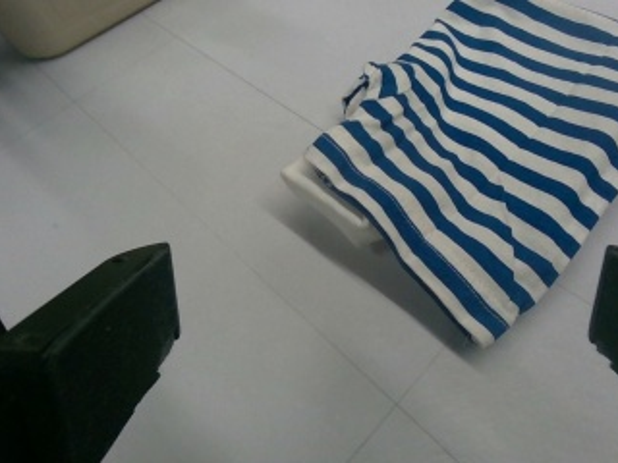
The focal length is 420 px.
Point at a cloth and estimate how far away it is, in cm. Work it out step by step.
Position in the image: (514, 145)
Edges: (402, 54), (602, 213)
Apparent size = sqrt((602 - 402)^2 + (213 - 54)^2) = 256 px
Actual size: about 14.0 cm
Depth = focal length * actual size / apparent size = 420 * 14.0 / 256 = 23.0 cm
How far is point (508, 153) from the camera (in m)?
0.217
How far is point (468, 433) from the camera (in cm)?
16.9
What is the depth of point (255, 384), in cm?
18.8
